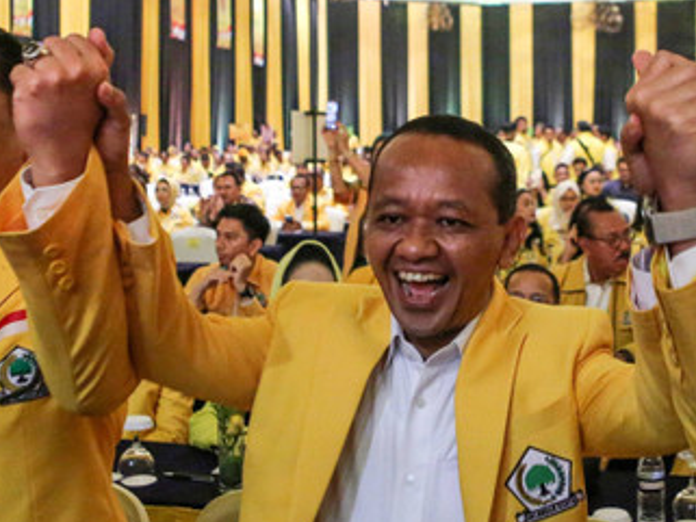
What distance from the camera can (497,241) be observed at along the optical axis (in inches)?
59.0

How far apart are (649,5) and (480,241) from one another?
26528 mm

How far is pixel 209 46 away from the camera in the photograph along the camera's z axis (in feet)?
66.8

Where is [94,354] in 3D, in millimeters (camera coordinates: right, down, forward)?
(-289, 107, 1332)

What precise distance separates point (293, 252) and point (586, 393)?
262 centimetres

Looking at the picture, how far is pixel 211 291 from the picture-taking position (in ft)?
18.2

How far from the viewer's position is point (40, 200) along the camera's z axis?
128 cm

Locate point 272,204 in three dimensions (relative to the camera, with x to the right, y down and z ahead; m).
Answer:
(-0.83, -0.63, 12.71)

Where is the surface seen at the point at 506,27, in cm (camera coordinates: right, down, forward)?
(387, -574, 2720)

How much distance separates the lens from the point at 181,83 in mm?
19526

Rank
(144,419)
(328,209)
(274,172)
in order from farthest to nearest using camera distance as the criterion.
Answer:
(274,172) → (328,209) → (144,419)

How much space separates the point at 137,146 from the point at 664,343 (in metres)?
18.0

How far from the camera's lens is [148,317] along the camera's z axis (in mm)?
1377

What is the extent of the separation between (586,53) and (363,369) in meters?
26.7

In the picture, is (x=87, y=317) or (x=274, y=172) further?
(x=274, y=172)

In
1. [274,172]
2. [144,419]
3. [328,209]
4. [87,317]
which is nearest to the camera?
[87,317]

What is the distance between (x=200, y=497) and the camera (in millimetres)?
3154

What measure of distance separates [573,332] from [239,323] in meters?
0.47

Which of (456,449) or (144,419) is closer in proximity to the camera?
(456,449)

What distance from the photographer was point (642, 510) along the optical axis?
2.87 meters

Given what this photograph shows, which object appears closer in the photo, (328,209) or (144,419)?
(144,419)

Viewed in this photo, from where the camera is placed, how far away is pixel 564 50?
27.0m

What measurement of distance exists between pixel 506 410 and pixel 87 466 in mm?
561
